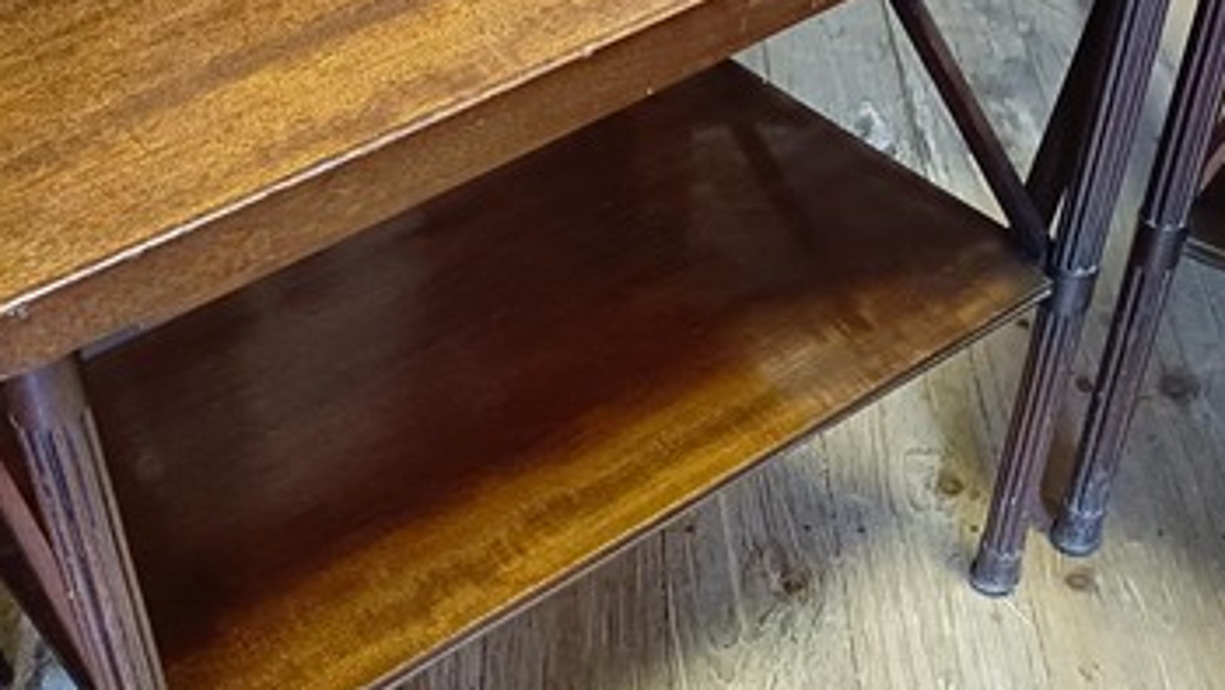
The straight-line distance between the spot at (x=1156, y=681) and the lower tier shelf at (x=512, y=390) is 0.44 meters.
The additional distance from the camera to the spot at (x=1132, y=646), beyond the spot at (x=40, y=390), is 0.50 meters.
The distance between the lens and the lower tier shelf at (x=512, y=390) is 1.38 meters.
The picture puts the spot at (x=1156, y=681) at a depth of 1.54 meters.
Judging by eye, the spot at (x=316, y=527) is 1.31 meters from the camera.
